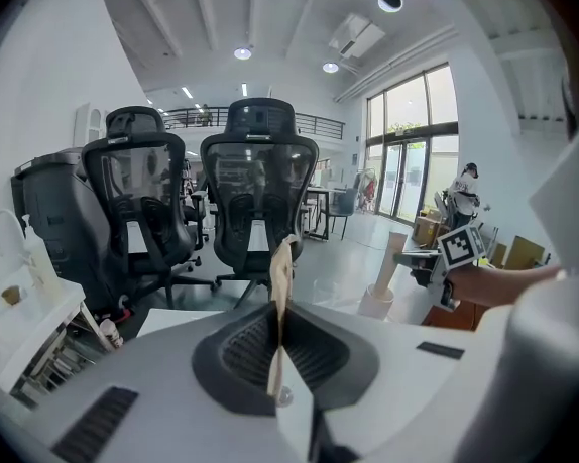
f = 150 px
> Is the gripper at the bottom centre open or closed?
closed on something thin
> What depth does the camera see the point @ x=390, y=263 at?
around 14.0in
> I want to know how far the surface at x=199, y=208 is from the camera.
around 34.2in
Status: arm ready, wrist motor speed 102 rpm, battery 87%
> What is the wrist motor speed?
102 rpm
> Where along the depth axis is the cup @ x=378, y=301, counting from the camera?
around 13.9in
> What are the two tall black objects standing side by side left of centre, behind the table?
office chairs
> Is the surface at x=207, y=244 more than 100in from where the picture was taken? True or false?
false
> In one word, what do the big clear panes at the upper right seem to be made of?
glass
